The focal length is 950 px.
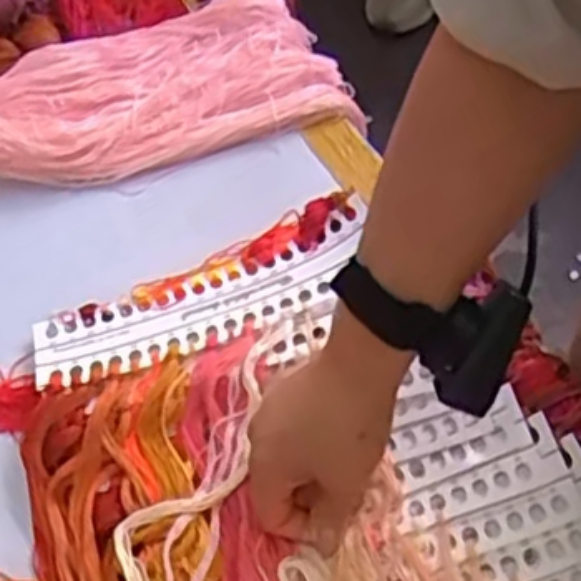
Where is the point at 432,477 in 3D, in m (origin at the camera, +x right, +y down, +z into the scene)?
(0.087, 0.115, 0.586)

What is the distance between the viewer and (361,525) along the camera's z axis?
0.58m

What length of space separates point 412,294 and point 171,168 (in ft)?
1.11

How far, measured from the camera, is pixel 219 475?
59.0 cm

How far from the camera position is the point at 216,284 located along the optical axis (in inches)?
26.71

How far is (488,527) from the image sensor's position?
557 millimetres

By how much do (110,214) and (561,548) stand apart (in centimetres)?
42.1

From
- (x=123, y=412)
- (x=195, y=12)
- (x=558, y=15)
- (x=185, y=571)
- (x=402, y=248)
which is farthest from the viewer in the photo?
(x=195, y=12)

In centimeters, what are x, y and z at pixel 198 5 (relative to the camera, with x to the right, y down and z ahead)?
(-8.2, -25.2, 84.3)

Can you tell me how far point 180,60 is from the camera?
804 mm

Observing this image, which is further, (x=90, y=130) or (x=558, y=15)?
(x=90, y=130)

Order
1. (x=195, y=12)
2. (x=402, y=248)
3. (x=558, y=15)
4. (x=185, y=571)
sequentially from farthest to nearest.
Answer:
(x=195, y=12) → (x=185, y=571) → (x=402, y=248) → (x=558, y=15)

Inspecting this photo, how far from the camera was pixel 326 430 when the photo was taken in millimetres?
525

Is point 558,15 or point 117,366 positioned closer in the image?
point 558,15

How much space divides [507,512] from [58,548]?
27.4 cm

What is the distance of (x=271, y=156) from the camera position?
2.553 feet

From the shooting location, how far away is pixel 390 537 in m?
0.57

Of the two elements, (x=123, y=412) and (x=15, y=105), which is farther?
(x=15, y=105)

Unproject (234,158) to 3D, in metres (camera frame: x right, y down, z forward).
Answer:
(-0.045, -0.107, 0.775)

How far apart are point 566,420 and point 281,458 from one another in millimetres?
182

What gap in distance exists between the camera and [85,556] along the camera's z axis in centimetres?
56.9

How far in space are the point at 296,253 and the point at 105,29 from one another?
0.29m

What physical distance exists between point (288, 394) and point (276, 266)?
15.4 centimetres
